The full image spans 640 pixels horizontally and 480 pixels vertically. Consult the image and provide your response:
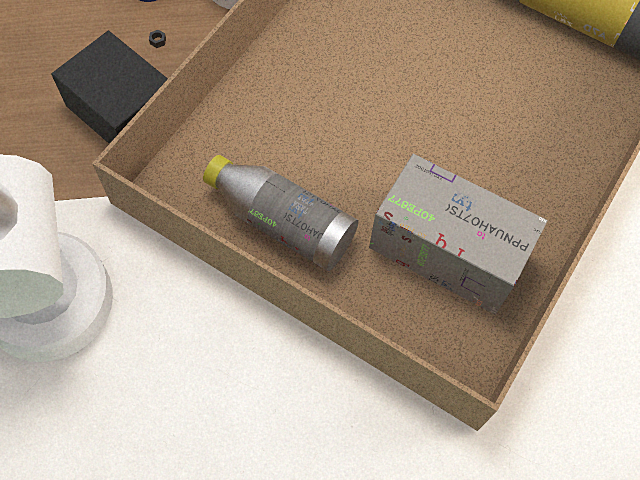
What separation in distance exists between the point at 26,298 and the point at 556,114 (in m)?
0.542

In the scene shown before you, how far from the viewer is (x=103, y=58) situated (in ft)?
2.503

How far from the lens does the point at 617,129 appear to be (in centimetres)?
80.5

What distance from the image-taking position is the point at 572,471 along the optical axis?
0.661 m

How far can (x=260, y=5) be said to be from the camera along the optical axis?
81.2 cm

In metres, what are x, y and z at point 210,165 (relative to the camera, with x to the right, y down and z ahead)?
(-0.101, -0.069, 0.729)

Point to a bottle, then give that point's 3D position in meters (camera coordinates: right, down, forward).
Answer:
[283, 210], at (-0.032, -0.026, 0.699)

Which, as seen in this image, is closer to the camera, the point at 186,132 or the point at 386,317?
the point at 386,317

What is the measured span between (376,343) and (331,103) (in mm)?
283

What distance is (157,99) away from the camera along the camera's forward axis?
726 mm

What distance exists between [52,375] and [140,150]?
0.221 meters

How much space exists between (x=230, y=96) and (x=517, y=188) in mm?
305

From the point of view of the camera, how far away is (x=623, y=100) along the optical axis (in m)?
0.820

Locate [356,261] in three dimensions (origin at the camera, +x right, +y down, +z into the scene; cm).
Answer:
(3.4, 2.0, 73.6)

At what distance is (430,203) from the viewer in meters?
0.683

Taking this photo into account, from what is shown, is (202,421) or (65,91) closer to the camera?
(202,421)

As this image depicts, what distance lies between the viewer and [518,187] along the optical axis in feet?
2.537

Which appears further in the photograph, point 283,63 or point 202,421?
point 283,63
